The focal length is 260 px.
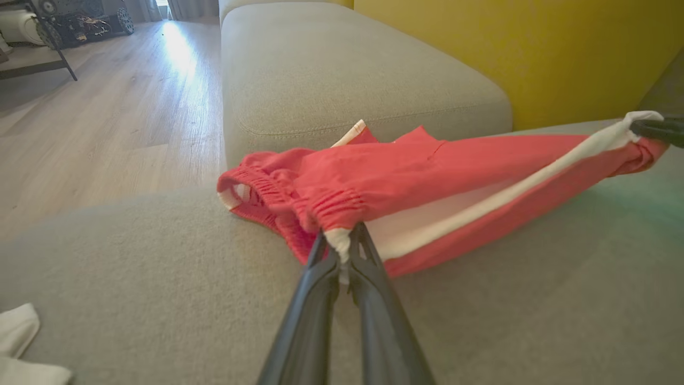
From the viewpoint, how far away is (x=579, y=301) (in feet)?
0.510

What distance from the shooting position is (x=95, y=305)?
161 millimetres

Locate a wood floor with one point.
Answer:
(107, 117)

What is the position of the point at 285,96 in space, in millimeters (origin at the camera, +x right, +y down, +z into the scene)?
(-92, -178, 431)

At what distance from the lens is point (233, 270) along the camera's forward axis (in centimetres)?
17.7

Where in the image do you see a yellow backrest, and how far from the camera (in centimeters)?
(534, 48), 48.9 centimeters

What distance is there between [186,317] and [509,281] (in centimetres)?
20.3

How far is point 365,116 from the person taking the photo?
1.393ft

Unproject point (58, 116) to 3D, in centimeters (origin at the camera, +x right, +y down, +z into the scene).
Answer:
(-128.0, -39.9, 111.2)

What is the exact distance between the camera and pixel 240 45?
65.9 centimetres

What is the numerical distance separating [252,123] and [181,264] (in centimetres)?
28.4

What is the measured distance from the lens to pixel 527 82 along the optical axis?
52.1 centimetres

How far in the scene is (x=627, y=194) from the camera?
228 millimetres

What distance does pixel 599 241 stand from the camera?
0.188 meters

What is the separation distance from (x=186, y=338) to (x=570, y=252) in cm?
25.9

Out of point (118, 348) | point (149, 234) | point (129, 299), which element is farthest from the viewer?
point (149, 234)

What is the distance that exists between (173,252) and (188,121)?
1.101m

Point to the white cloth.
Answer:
(16, 343)

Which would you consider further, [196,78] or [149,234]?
[196,78]

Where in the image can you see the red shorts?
[427,171]

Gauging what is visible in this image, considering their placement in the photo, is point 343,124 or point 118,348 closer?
point 118,348
